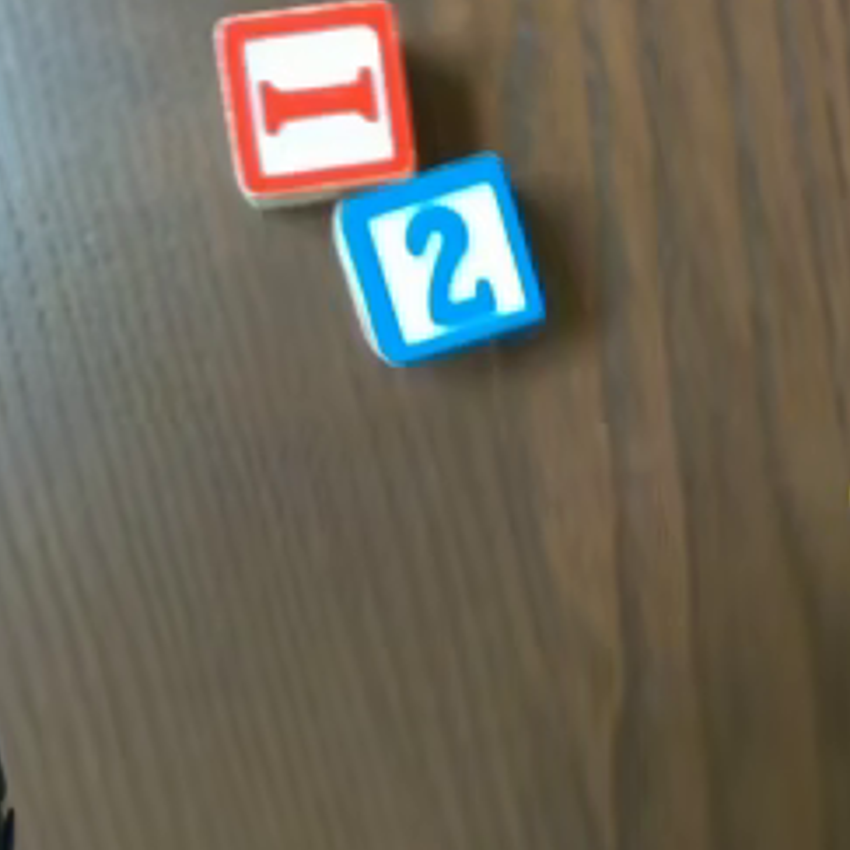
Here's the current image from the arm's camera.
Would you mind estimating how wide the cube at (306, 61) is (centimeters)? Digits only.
2.9
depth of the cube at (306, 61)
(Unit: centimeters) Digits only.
18.9
